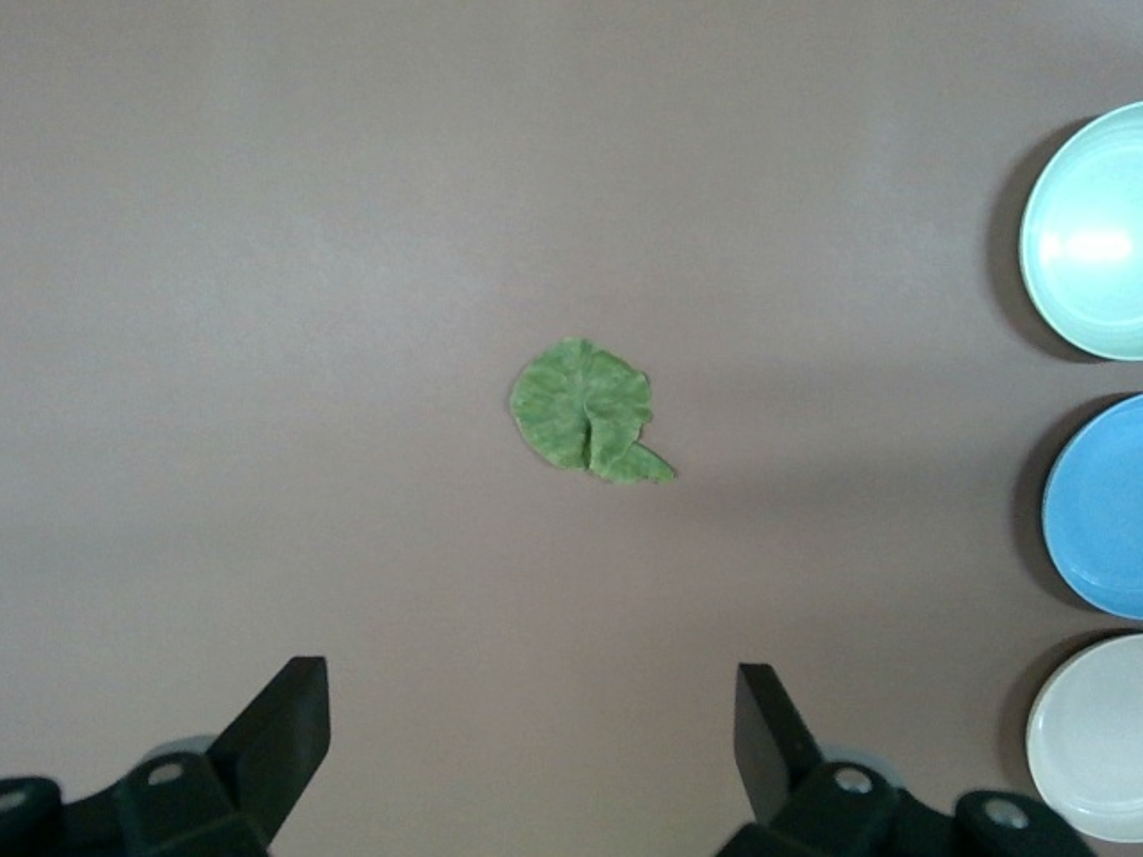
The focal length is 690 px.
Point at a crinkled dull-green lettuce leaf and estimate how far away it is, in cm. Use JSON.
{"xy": [581, 402], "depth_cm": 58.1}
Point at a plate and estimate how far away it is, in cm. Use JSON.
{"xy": [1081, 231], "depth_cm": 55.3}
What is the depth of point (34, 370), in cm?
57.9
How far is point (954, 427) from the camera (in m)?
0.588
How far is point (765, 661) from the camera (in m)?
0.617
